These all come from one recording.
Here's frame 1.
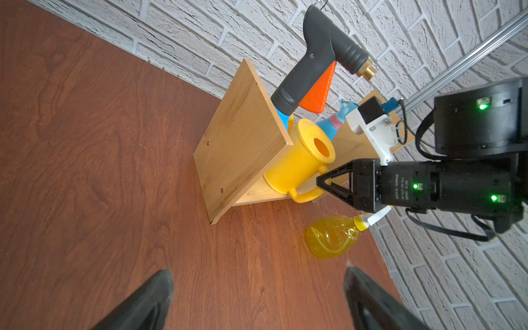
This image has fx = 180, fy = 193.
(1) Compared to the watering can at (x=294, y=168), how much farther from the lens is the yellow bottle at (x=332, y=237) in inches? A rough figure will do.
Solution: Just about 3 inches.
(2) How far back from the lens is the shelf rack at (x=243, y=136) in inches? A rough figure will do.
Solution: Maybe 11 inches.
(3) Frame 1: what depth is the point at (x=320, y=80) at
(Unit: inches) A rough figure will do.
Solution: 10 inches.
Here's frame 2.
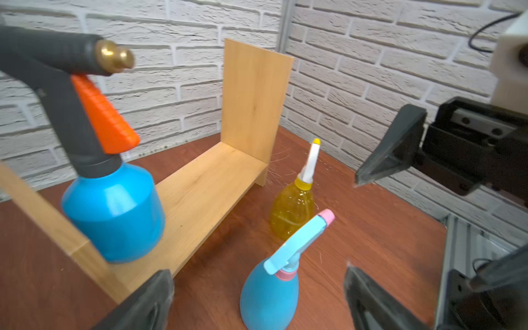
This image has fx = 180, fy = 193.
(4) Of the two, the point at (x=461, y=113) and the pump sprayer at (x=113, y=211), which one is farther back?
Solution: It would be the pump sprayer at (x=113, y=211).
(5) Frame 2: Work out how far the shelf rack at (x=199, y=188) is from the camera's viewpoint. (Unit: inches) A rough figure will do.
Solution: It's 15 inches away.
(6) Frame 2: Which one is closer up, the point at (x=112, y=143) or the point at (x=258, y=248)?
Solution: The point at (x=112, y=143), it seems.
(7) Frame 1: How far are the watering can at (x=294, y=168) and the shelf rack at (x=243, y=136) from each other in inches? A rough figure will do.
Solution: The distance is about 5 inches.
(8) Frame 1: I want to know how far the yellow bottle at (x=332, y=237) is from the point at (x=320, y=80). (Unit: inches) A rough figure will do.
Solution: Best guess: 13 inches.
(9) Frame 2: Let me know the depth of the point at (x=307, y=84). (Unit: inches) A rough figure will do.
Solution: I'd estimate 29 inches.
